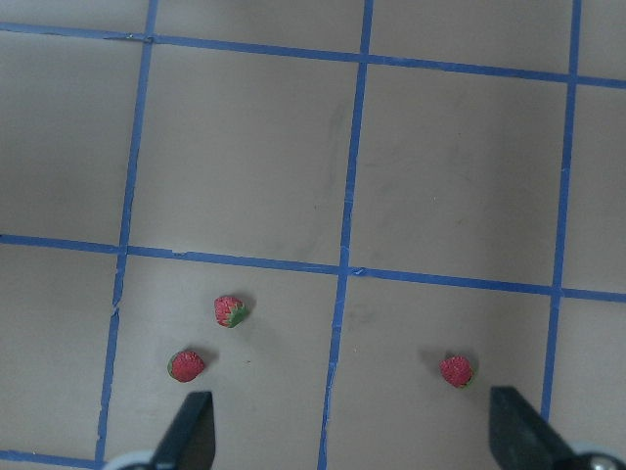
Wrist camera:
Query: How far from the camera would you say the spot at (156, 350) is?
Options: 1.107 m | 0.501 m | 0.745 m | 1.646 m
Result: 0.501 m
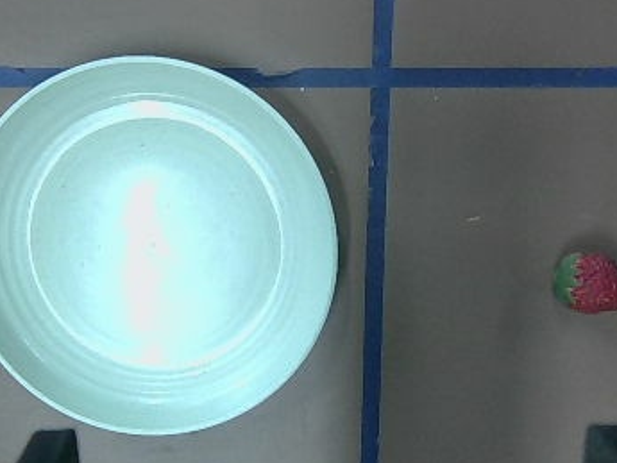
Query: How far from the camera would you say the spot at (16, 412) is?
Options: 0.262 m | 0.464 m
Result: 0.464 m
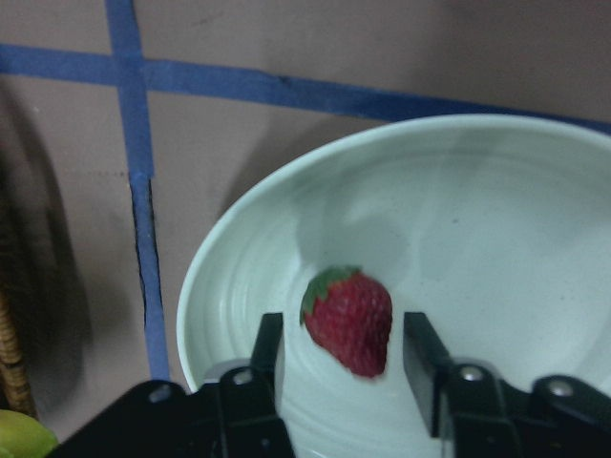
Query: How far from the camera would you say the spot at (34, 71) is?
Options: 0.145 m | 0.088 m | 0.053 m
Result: 0.145 m
